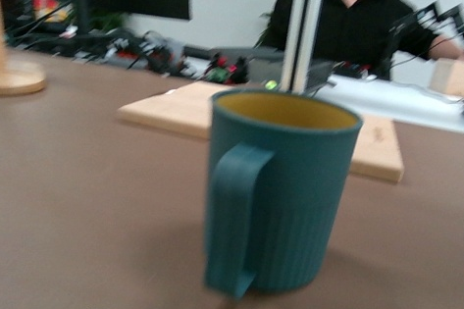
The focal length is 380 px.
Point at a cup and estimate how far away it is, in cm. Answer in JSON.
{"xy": [281, 146], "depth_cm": 16.9}
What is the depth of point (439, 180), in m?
0.415
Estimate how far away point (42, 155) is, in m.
0.342
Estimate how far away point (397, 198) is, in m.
0.356
